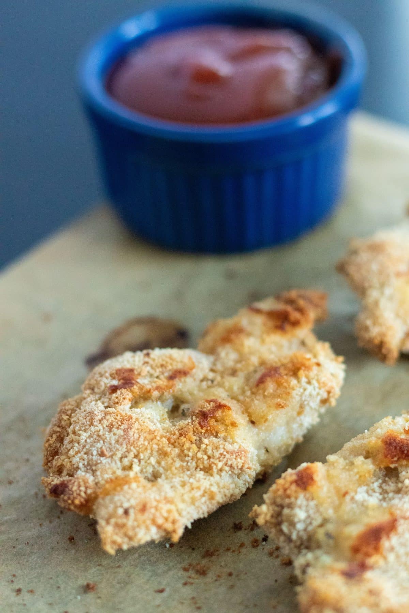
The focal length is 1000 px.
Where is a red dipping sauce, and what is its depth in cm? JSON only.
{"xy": [221, 75], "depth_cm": 26.0}
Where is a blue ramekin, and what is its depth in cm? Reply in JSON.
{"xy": [222, 159], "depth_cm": 25.3}
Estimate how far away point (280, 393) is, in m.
0.207
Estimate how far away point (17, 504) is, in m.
0.212
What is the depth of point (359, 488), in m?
0.192
